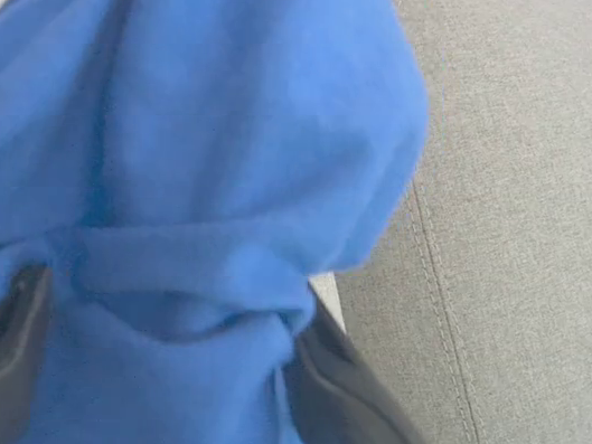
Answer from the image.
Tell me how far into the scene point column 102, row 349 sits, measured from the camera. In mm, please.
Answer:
84
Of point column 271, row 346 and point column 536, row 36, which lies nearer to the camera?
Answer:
point column 271, row 346
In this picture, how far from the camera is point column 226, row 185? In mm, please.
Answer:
85
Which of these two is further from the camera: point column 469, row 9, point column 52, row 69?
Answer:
point column 469, row 9
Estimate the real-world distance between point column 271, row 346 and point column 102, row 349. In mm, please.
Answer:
27
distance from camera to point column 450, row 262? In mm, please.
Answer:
353
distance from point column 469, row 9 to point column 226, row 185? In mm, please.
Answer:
372
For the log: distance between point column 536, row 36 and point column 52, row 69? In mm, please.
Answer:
444
